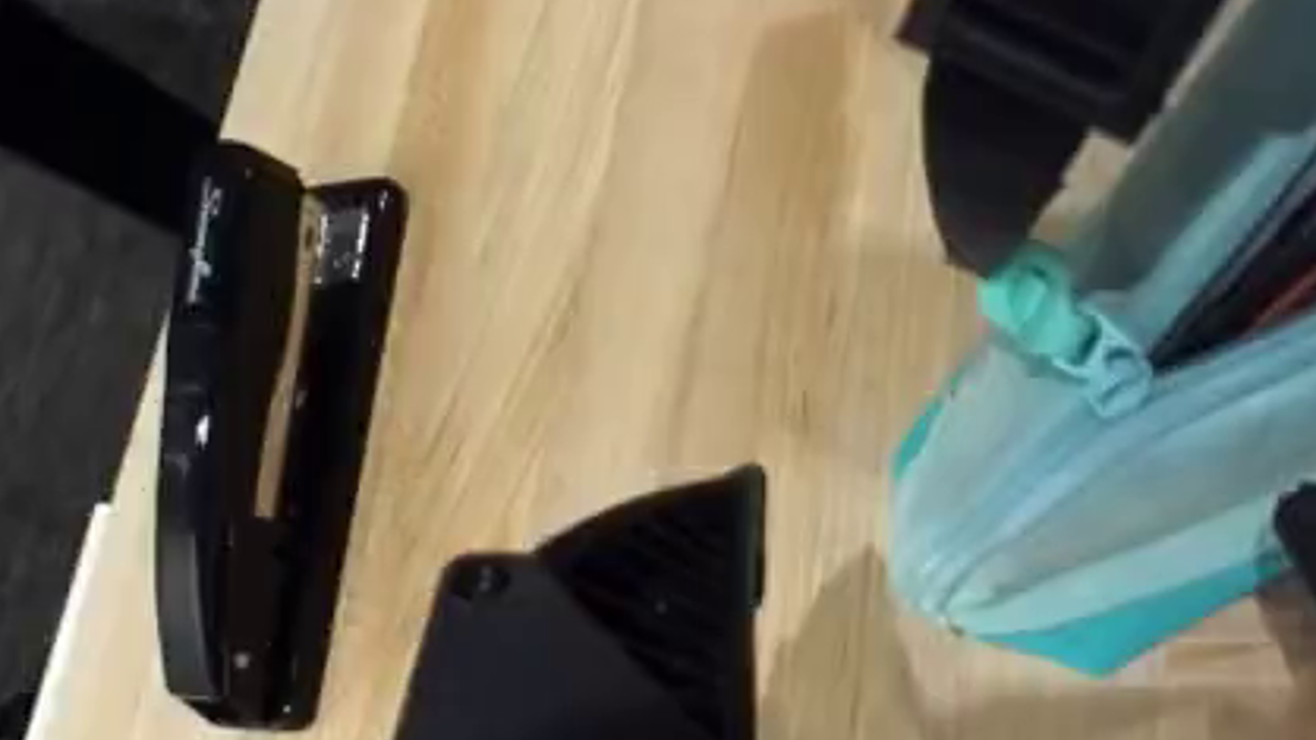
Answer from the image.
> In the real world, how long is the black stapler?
0.168 m.
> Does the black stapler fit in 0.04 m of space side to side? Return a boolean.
False
